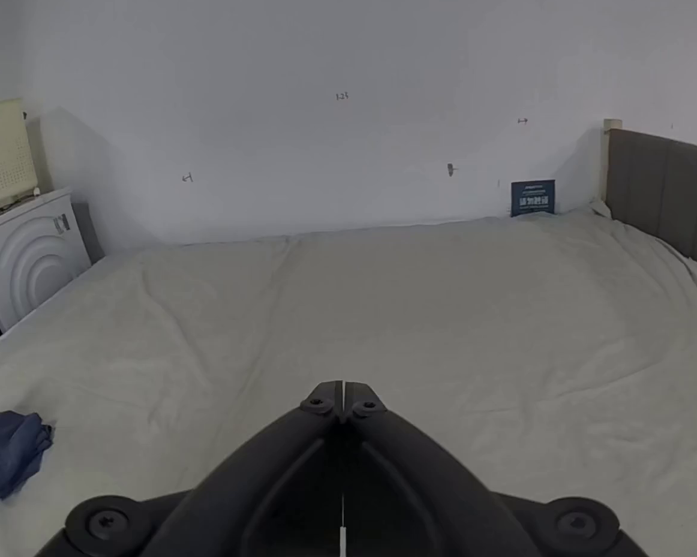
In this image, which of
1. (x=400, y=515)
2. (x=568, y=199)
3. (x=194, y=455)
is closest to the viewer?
(x=400, y=515)

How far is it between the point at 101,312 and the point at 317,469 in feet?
3.215

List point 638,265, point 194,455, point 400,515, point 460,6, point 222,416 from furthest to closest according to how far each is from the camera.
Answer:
1. point 460,6
2. point 638,265
3. point 222,416
4. point 194,455
5. point 400,515

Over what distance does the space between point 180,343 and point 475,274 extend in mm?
673

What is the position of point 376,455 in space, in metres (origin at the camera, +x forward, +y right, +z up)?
(0.079, 0.007, -0.045)

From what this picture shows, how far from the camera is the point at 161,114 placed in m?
1.081

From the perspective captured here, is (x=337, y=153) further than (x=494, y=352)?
Yes

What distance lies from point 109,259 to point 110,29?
976 millimetres

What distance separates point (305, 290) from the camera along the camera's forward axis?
80.7 centimetres

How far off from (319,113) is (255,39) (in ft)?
1.164

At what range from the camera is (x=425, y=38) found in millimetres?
894

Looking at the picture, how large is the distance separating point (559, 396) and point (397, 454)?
0.472 meters

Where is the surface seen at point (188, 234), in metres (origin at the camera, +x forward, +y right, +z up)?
(1.309, -0.665, 0.171)

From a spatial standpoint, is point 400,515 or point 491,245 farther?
point 491,245

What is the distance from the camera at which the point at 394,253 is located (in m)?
0.937

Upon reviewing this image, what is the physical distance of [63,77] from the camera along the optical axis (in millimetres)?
1002

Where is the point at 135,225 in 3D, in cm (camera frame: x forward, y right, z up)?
(131.8, -95.0, 21.8)

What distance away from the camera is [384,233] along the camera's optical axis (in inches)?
43.43

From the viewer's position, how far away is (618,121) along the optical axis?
859 millimetres

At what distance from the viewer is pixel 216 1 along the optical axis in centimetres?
86.6

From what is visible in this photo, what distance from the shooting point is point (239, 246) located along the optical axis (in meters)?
1.129

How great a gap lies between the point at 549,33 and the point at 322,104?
847 millimetres
